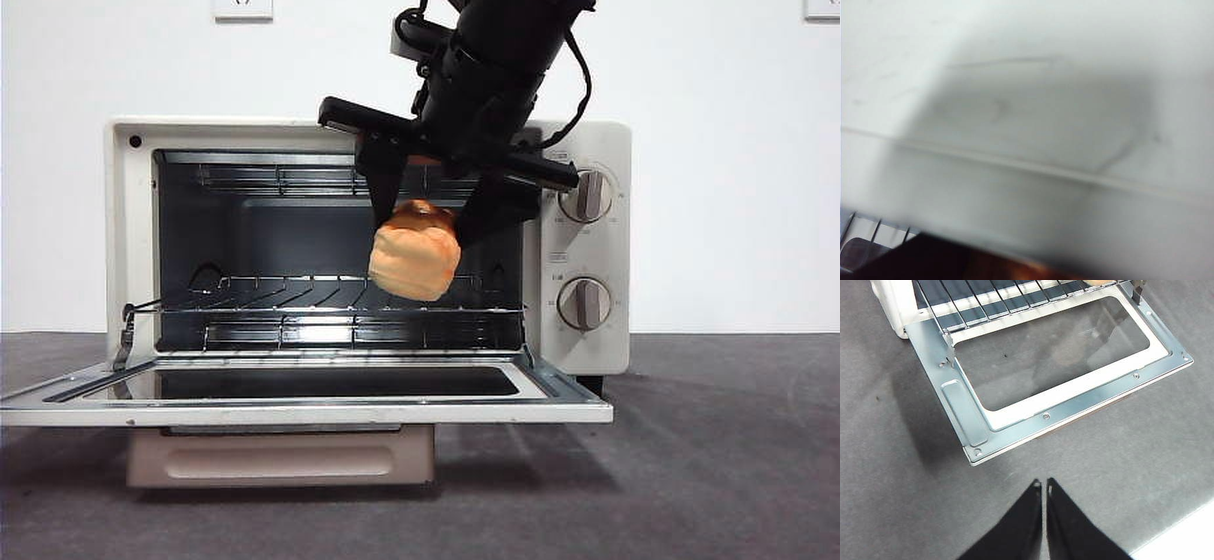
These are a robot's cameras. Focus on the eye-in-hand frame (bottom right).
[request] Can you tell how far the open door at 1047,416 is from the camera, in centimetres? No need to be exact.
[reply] 31
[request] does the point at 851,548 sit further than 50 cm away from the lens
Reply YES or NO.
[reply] NO
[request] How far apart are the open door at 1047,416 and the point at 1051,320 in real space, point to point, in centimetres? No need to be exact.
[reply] 17
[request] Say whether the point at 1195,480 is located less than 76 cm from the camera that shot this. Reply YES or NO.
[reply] YES
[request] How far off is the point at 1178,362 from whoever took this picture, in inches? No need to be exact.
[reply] 14
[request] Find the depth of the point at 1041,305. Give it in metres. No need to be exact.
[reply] 0.38
